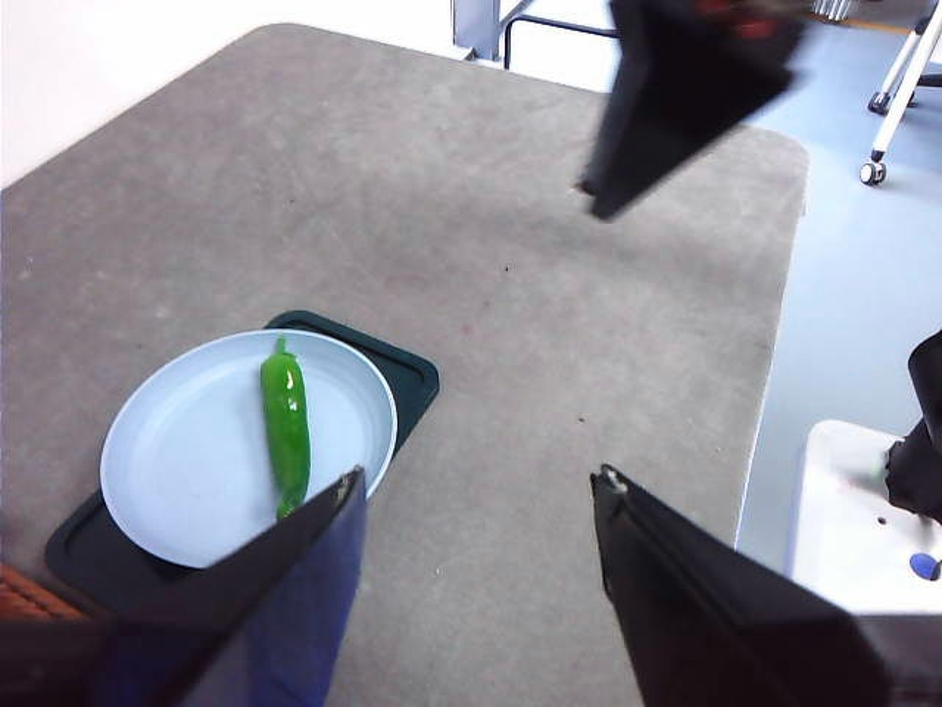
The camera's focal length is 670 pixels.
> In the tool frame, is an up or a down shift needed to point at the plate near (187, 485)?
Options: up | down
down
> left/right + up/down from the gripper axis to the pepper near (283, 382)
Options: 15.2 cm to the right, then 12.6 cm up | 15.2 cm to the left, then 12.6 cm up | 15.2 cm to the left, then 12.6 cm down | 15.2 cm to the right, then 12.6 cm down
15.2 cm to the left, then 12.6 cm down
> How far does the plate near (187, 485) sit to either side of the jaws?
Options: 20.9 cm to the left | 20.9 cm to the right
20.9 cm to the left
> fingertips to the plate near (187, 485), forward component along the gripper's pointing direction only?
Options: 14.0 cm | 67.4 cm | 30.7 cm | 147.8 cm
30.7 cm
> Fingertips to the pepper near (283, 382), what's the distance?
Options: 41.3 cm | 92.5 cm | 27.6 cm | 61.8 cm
41.3 cm
